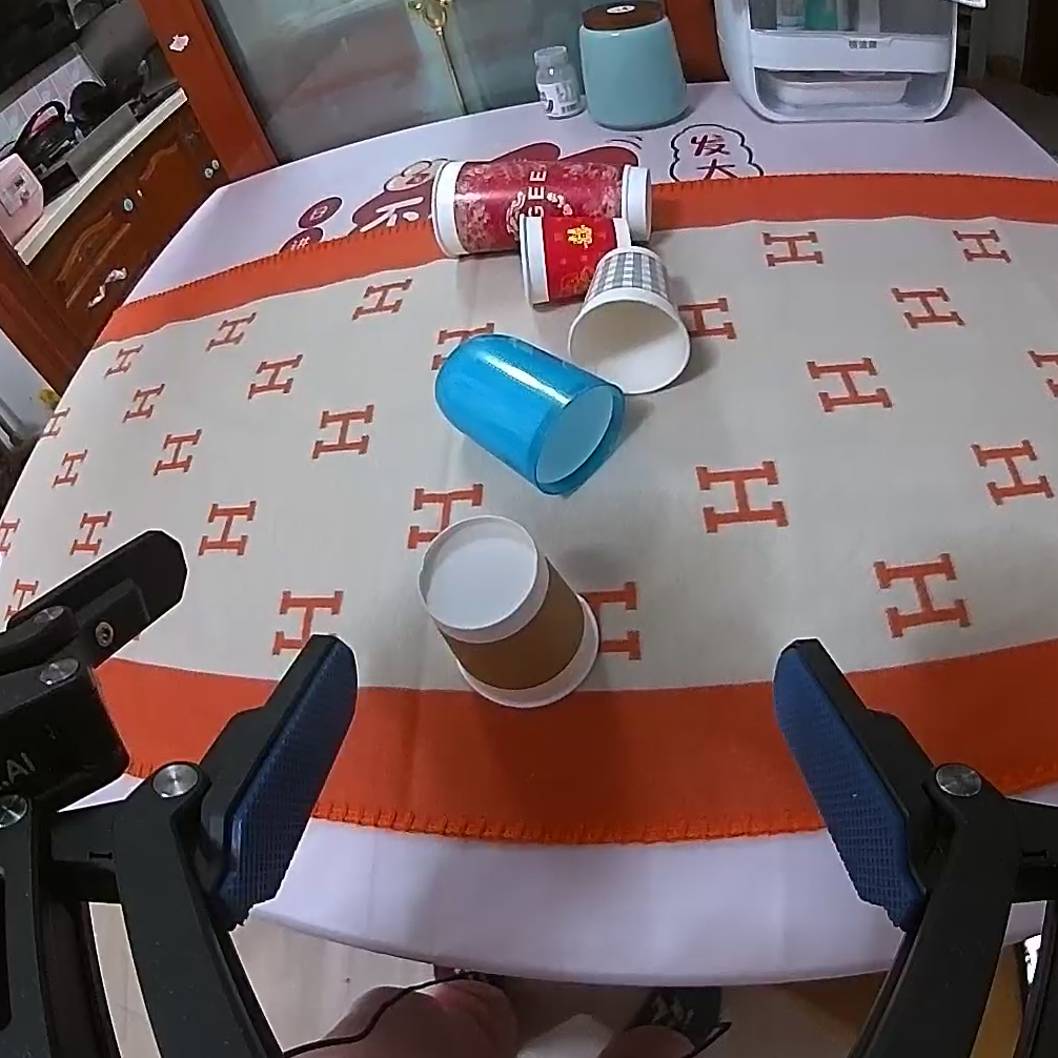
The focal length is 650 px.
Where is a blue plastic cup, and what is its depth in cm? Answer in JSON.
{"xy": [532, 415], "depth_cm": 35.1}
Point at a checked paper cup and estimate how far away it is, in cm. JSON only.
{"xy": [630, 321], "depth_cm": 39.4}
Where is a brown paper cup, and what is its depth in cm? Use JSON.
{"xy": [509, 626], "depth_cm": 26.1}
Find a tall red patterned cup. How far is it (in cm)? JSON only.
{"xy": [536, 201], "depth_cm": 48.1}
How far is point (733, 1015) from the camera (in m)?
0.691
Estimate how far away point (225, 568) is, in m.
0.409
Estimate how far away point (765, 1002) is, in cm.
69.4
